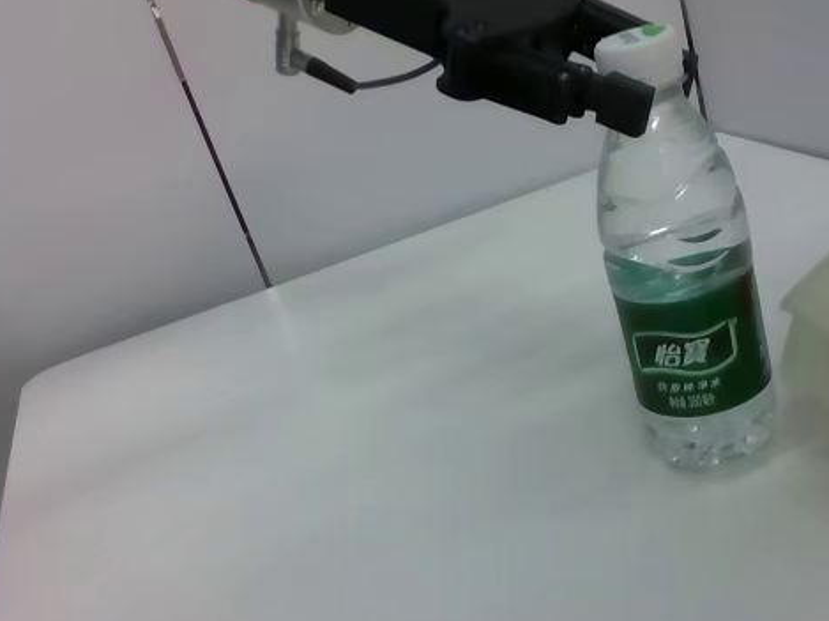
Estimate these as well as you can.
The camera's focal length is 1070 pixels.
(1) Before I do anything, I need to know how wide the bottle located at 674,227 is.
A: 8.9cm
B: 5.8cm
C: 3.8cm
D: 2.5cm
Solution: B
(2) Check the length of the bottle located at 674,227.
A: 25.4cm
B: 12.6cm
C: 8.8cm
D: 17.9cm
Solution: D
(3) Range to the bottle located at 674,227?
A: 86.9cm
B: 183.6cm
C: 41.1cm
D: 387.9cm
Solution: C
